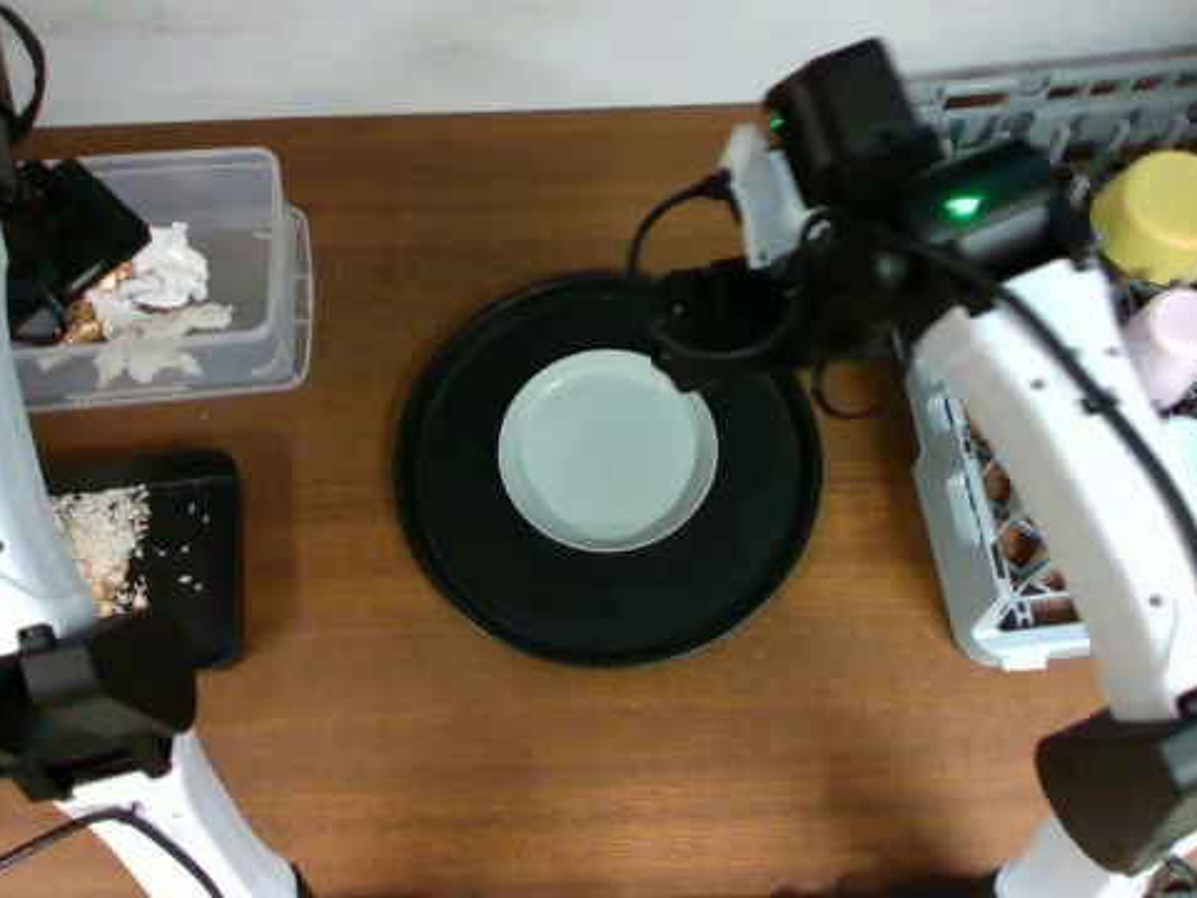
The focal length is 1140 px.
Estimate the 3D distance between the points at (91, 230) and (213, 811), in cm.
32.4
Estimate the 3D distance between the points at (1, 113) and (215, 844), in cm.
38.2
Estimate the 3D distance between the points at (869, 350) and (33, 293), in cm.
45.7
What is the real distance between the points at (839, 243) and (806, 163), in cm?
6.9
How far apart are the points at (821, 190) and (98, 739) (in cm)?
42.0
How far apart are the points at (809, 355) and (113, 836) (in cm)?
44.1
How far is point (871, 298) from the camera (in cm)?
48.9
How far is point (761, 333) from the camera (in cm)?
62.8
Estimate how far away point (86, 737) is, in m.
0.51
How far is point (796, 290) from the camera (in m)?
0.59
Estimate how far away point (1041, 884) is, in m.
0.63
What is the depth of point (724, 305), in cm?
62.2
